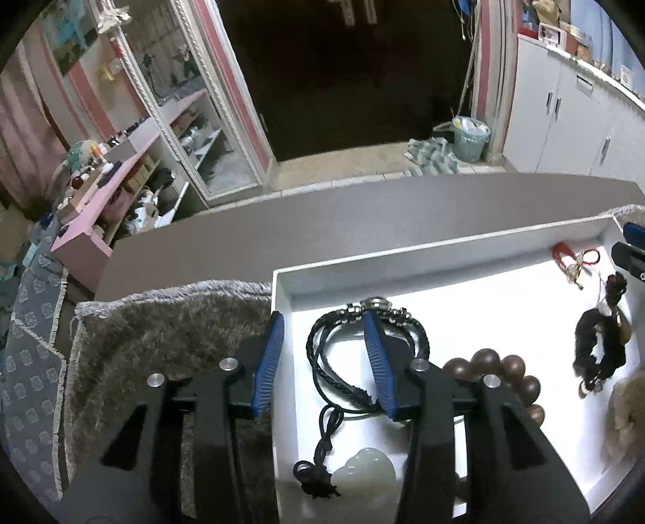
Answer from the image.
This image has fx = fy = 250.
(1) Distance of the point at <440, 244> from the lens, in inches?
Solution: Looks like 5.5in.
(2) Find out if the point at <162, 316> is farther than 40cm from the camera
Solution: No
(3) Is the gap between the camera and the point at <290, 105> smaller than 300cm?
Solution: Yes
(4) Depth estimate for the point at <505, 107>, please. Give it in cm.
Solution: That's 96.4cm.
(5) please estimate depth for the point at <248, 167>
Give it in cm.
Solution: The point at <248, 167> sits about 134.8cm away.
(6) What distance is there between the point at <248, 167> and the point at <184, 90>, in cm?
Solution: It comes to 85.2cm.
